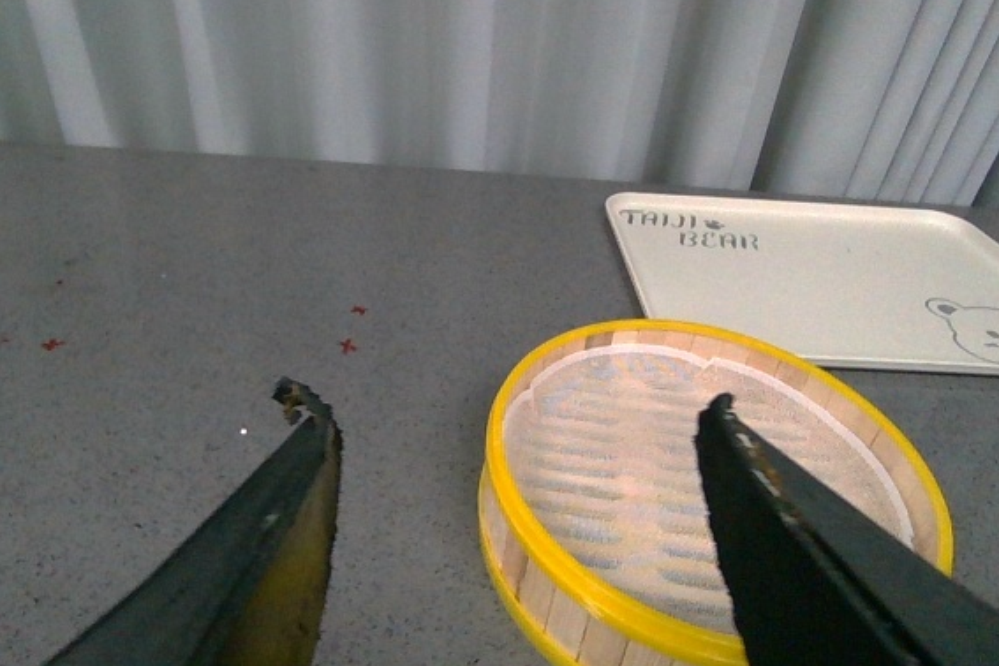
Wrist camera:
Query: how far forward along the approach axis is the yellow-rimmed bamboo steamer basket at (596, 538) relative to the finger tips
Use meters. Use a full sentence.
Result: The approach depth from the fingertips to the yellow-rimmed bamboo steamer basket at (596, 538) is about 0.158 meters.
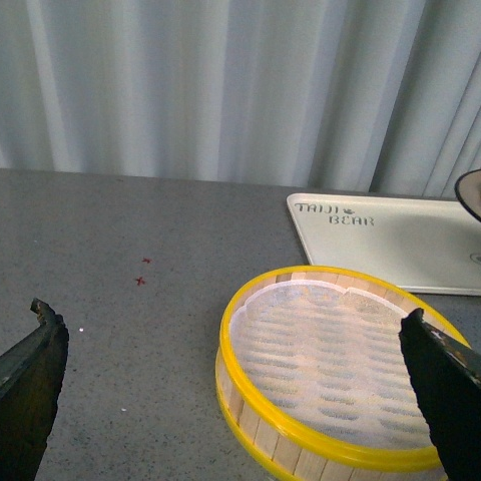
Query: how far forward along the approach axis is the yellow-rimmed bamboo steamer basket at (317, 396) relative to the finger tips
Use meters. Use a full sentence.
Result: The approach depth from the fingertips to the yellow-rimmed bamboo steamer basket at (317, 396) is about 0.152 meters.
